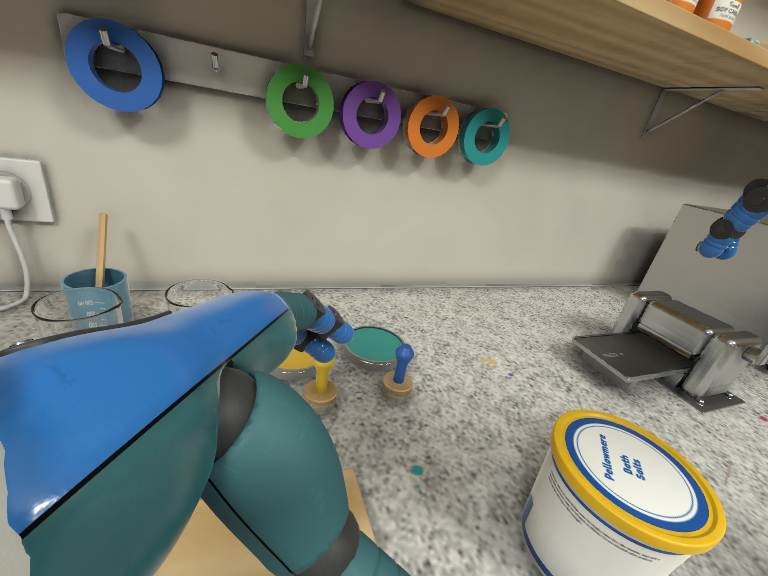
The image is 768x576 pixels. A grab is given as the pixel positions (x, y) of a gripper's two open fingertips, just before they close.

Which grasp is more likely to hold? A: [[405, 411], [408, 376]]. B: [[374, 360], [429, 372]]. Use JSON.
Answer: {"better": "B", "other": "finger_hits_object"}

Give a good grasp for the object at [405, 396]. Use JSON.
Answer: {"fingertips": [[384, 363], [419, 372]]}

